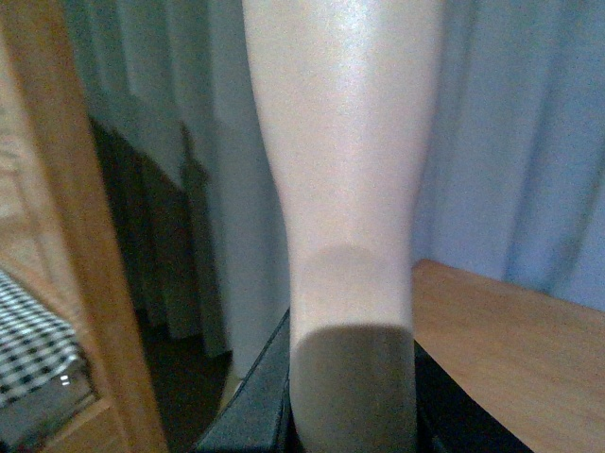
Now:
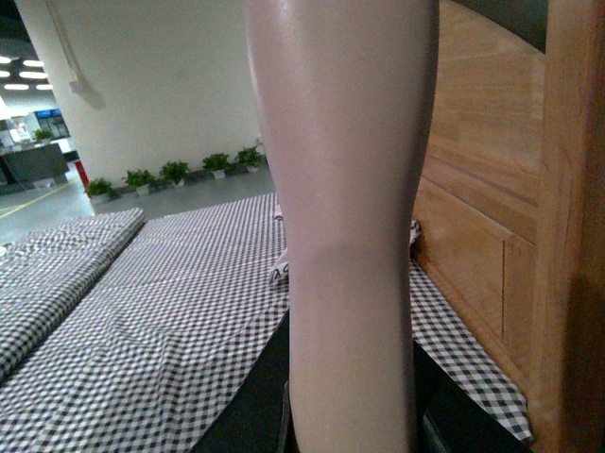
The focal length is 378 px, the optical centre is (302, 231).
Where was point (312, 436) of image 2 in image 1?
moved
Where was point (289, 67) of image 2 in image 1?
moved
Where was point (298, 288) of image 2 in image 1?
moved
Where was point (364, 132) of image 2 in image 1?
moved
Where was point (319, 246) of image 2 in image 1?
moved
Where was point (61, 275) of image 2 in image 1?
out of view
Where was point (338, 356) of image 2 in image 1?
moved
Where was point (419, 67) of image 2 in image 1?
moved
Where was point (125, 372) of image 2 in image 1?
out of view
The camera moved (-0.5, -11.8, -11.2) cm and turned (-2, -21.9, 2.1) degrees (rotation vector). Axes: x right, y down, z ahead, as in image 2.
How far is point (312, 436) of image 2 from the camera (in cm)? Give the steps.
Same point in image 1: it moved, so can't triangulate
Depth ~ 6.6 cm
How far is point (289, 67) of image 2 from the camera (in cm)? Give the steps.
Same point in image 1: it moved, so can't triangulate
Depth ~ 7.0 cm
